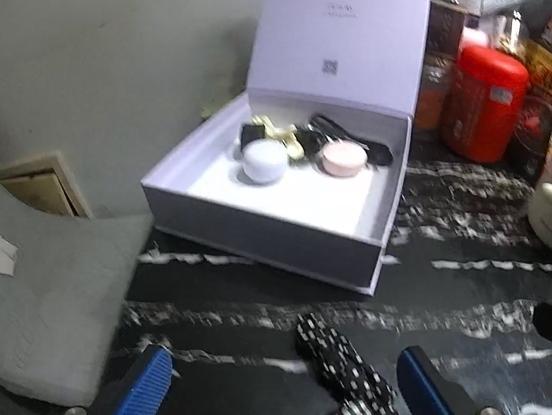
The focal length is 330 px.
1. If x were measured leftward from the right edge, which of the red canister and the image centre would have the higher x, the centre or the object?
the centre
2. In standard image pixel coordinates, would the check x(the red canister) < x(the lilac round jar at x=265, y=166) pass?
no
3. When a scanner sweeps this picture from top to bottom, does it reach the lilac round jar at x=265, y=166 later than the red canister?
yes
